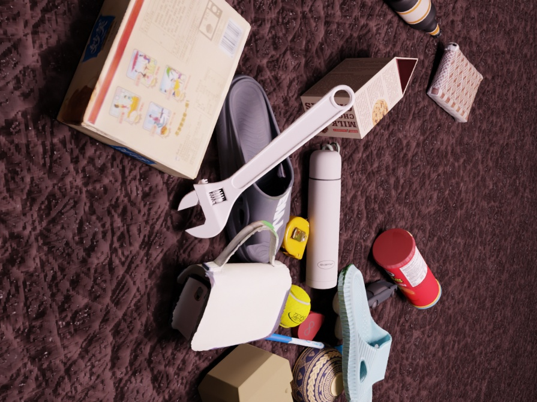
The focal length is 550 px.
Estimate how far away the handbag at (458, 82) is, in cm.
124.1
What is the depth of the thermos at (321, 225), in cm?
89.8
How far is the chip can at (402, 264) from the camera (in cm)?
114.8
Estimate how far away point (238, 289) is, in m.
0.69
